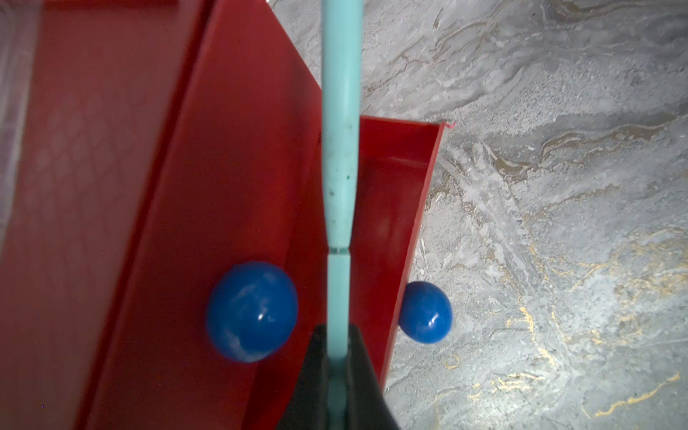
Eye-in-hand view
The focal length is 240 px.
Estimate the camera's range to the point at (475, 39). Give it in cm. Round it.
25

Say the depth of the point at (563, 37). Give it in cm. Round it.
23

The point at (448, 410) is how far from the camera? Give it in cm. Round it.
22

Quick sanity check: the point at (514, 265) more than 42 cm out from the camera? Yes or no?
No

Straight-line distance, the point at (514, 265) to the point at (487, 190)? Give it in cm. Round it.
7

